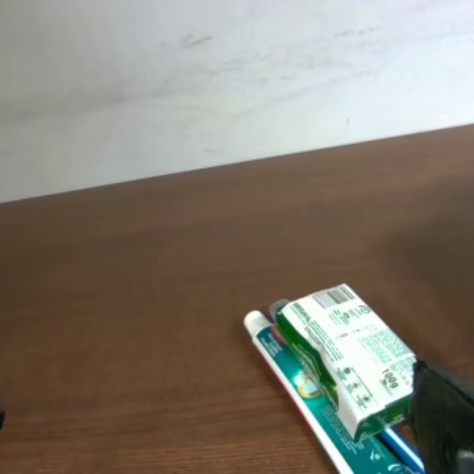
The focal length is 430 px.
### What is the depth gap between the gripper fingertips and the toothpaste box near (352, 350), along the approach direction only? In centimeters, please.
Approximately 12.1cm.

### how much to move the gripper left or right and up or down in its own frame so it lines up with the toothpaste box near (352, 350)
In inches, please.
3.3in to the right, 3.7in down.

